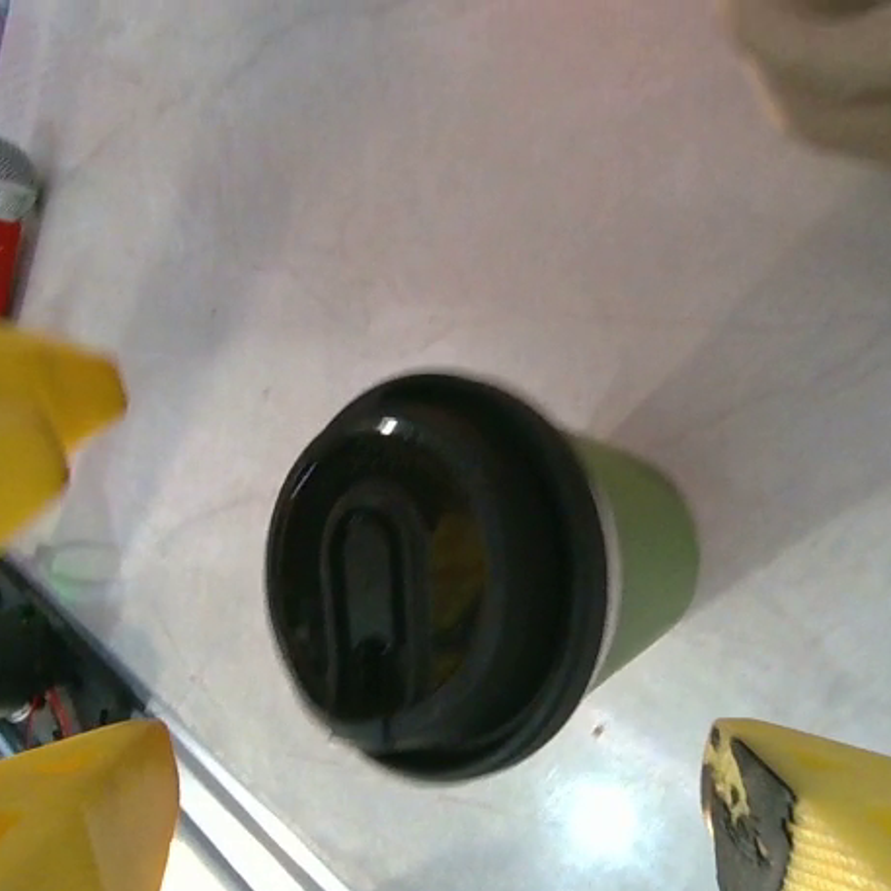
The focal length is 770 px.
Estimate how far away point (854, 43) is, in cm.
14.0
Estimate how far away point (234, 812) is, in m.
0.369
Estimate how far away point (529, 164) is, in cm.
28.6
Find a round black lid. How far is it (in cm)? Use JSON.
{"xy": [437, 566], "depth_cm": 15.0}
